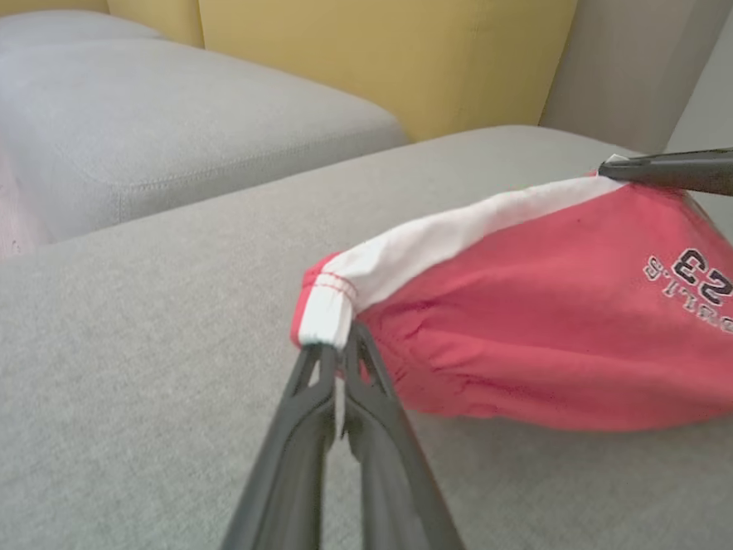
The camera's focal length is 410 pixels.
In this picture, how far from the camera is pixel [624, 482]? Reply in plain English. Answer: Along the camera's viewing axis, pixel [624, 482] is 0.174 meters out.
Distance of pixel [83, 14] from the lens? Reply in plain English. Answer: In camera coordinates, pixel [83, 14] has a depth of 1.793 meters.
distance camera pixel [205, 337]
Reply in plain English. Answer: From the lens, pixel [205, 337] is about 0.209 meters away.
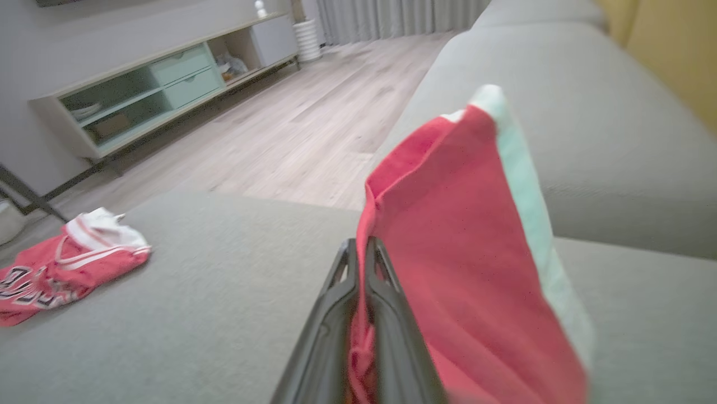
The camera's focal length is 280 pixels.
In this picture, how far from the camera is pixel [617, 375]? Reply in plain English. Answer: Along the camera's viewing axis, pixel [617, 375] is 0.172 meters out.
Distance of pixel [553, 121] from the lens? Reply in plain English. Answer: In camera coordinates, pixel [553, 121] has a depth of 0.453 meters.
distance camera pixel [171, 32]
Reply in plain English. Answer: From the lens, pixel [171, 32] is about 1.991 meters away.
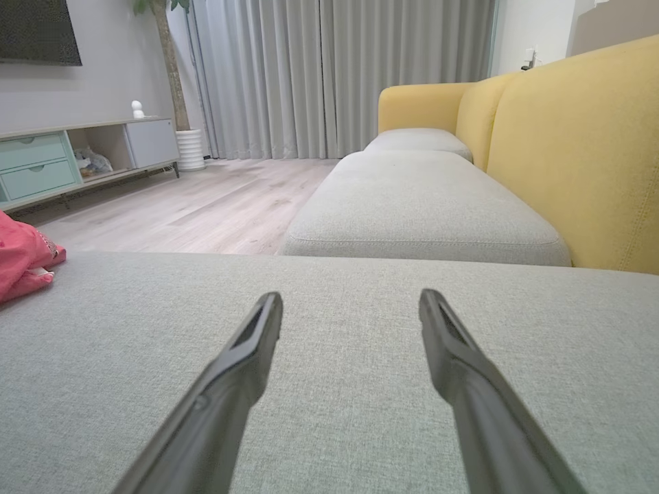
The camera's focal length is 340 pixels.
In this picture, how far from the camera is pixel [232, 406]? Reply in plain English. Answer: Along the camera's viewing axis, pixel [232, 406] is 0.071 meters out.
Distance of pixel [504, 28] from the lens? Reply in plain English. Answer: In camera coordinates, pixel [504, 28] has a depth of 2.652 meters.
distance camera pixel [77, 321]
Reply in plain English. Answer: From the lens, pixel [77, 321] is about 0.330 meters away.
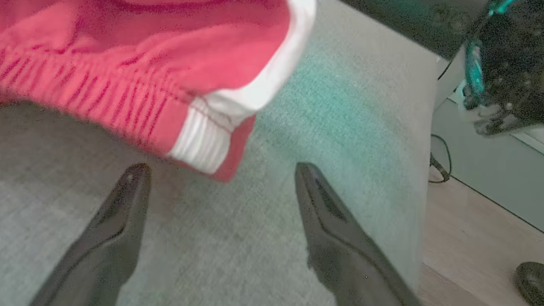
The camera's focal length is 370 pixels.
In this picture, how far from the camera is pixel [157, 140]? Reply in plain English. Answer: Along the camera's viewing axis, pixel [157, 140] is 0.087 meters out.
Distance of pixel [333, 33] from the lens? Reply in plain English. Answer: In camera coordinates, pixel [333, 33] has a depth of 0.288 meters.
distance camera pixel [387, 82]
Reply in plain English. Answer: From the lens, pixel [387, 82] is about 0.273 meters away.
